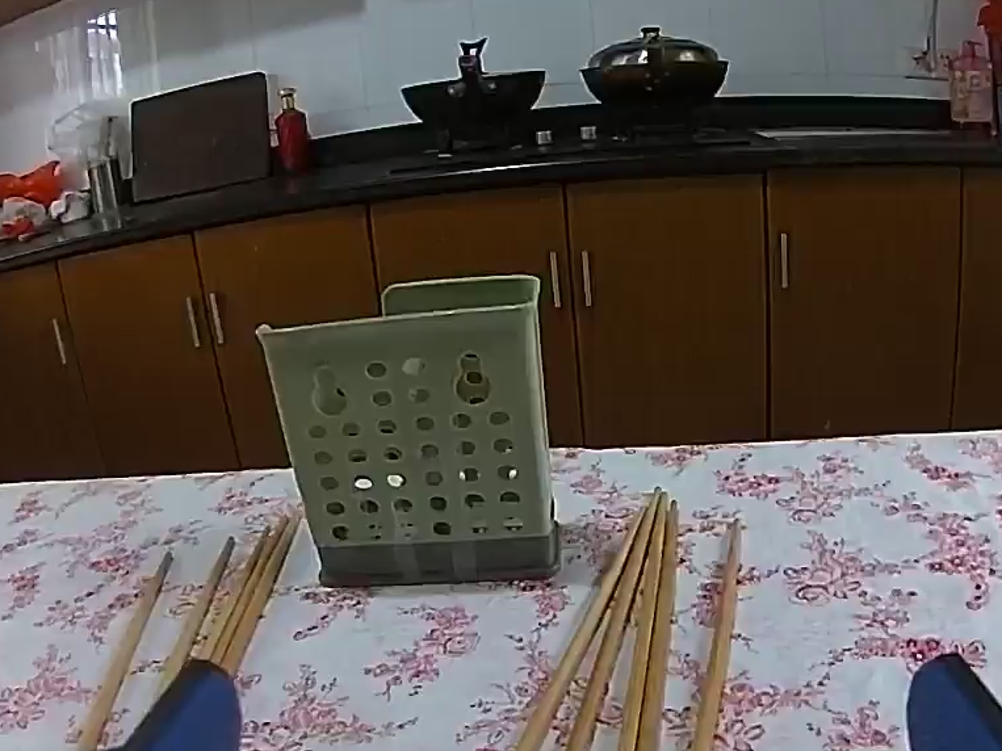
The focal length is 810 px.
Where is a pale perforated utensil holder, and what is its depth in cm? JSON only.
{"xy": [416, 408], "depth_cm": 37.1}
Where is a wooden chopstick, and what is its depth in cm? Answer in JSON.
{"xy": [729, 569], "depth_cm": 39.6}
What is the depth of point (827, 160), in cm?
141.0
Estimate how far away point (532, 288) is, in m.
0.389
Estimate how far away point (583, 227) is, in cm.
146.9
